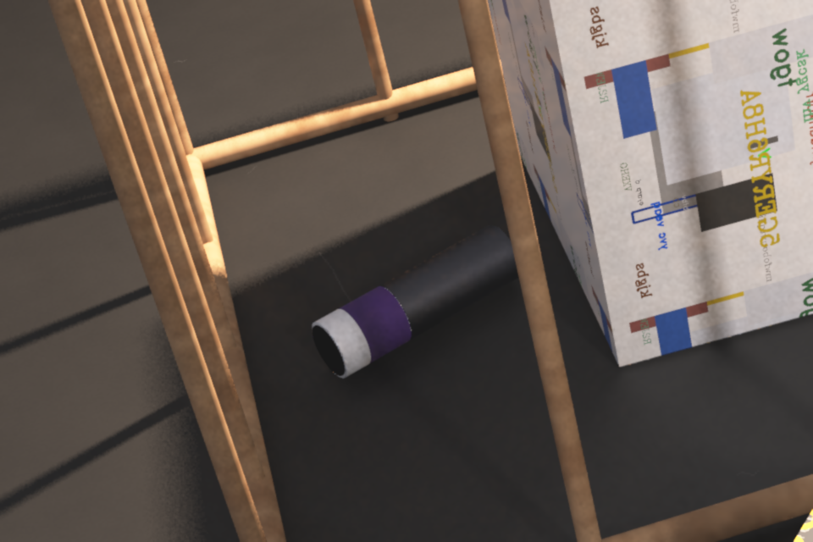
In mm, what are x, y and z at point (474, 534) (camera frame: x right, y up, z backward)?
(13, -52, -351)

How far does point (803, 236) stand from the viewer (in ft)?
1.229

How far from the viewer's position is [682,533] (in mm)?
329

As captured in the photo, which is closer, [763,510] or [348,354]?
[763,510]

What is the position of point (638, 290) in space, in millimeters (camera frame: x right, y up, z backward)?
(49, -4, -375)

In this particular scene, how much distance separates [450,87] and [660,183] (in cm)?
14.8

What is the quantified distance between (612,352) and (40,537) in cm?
12.9

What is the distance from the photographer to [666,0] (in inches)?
13.46

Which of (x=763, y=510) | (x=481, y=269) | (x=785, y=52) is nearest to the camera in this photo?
(x=763, y=510)

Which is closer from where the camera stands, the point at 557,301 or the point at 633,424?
the point at 633,424

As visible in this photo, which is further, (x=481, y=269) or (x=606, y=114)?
(x=481, y=269)

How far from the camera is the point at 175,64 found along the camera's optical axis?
1.863 feet

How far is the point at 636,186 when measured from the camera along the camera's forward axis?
362mm

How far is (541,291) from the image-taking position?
0.296 metres

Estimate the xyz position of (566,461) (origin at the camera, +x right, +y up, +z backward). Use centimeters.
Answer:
(2.8, -3.4, -31.6)

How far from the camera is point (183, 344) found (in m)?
0.288

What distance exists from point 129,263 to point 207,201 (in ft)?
0.087

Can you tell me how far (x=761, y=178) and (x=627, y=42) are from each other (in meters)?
0.044

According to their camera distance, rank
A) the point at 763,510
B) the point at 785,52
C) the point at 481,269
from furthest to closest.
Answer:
1. the point at 481,269
2. the point at 785,52
3. the point at 763,510

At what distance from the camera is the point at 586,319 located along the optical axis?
0.403m

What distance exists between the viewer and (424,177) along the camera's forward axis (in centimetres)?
47.3

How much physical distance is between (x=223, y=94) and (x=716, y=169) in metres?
0.217

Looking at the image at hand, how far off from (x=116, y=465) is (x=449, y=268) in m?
0.087
